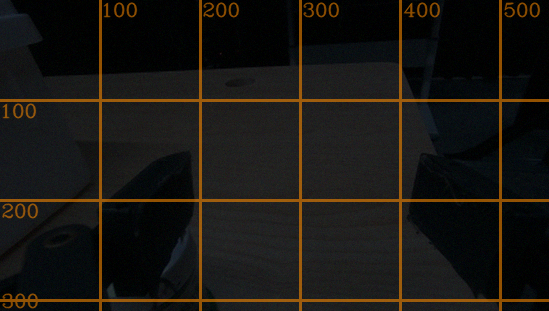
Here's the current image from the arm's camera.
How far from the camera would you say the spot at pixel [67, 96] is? ~0.505 m
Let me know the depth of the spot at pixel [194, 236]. ~0.186 m
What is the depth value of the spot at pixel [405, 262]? ~0.154 m
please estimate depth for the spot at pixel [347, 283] ~0.147 m
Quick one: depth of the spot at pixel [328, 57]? ~1.510 m
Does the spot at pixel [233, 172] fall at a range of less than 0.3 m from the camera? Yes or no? yes
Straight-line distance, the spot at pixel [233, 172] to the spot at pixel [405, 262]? ~0.146 m
